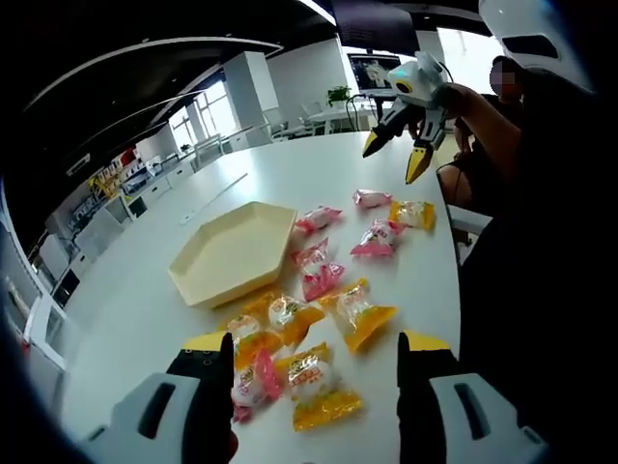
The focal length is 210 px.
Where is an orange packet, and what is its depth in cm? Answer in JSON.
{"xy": [417, 215], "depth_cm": 24.5}
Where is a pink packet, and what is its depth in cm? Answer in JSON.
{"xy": [379, 239], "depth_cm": 22.3}
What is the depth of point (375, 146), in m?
0.305
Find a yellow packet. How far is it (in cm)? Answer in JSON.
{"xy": [323, 400], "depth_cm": 11.3}
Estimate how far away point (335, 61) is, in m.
3.067
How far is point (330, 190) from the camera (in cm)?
39.2
